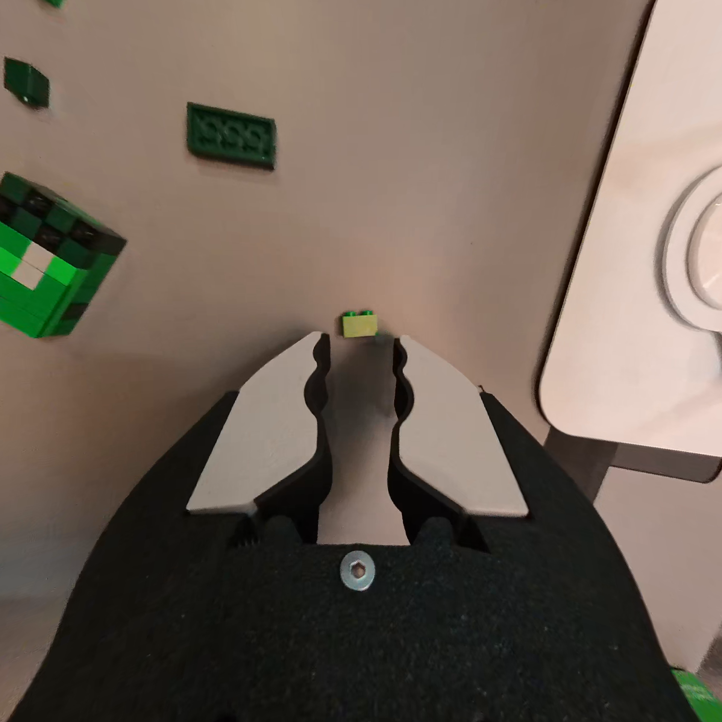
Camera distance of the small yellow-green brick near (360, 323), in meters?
That's 0.14 m.
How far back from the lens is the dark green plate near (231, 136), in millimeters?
120 mm from the camera.
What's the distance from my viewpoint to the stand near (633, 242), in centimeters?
Its depth is about 15 cm.
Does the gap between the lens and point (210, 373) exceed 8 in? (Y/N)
N.
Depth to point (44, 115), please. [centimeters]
I'd estimate 11 cm.
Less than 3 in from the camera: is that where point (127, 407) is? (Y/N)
N.
